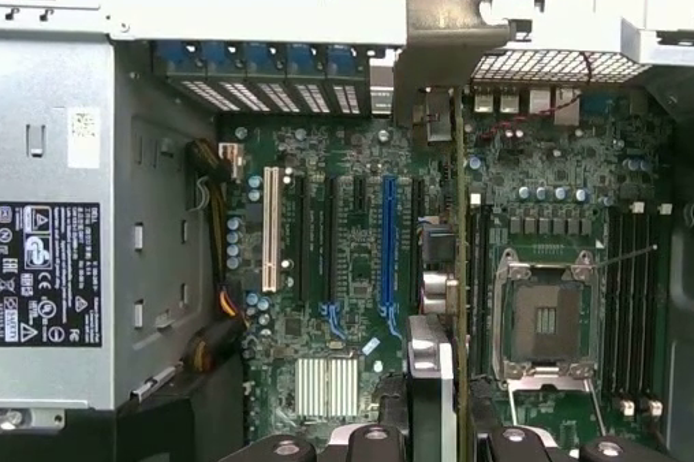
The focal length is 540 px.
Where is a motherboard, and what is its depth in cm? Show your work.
Pixel: (342, 238)
Endpoints: (227, 269), (661, 269)
Apparent size = 661 - 227 = 434 px
Physical size ≈ 31.3 cm
Distance from the camera = focal length × physical size / apparent size = 540 × 31.3 / 434 = 38.9 cm
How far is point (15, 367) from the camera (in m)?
0.236
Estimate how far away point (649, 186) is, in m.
0.389
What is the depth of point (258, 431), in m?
0.384
